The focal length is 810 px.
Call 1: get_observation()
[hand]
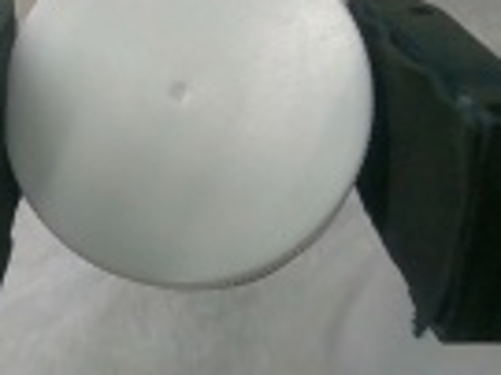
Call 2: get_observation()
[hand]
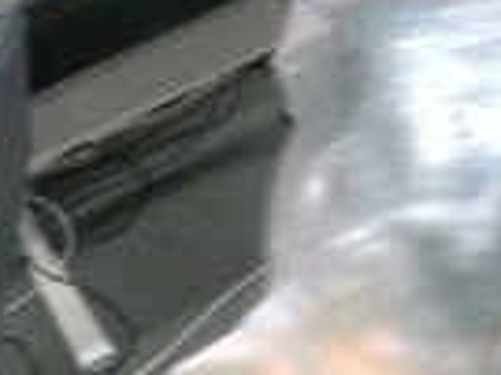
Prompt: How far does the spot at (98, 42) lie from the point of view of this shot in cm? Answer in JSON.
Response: {"result_cm": 166.8}

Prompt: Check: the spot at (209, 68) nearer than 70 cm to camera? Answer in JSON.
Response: {"result": false}

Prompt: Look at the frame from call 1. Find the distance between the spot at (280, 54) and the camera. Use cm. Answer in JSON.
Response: {"result_cm": 8.0}

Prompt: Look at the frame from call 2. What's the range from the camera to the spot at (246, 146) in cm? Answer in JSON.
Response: {"result_cm": 198.0}

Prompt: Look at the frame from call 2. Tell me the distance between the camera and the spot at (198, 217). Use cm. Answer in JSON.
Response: {"result_cm": 180.4}

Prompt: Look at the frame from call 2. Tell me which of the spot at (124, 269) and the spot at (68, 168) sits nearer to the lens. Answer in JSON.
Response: {"result": "spot at (124, 269)"}

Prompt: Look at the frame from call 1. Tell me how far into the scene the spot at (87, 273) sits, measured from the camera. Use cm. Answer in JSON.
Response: {"result_cm": 22.0}

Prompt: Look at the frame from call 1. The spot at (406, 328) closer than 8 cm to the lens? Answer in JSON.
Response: {"result": false}

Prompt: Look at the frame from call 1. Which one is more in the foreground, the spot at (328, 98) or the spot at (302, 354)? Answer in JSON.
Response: {"result": "spot at (328, 98)"}

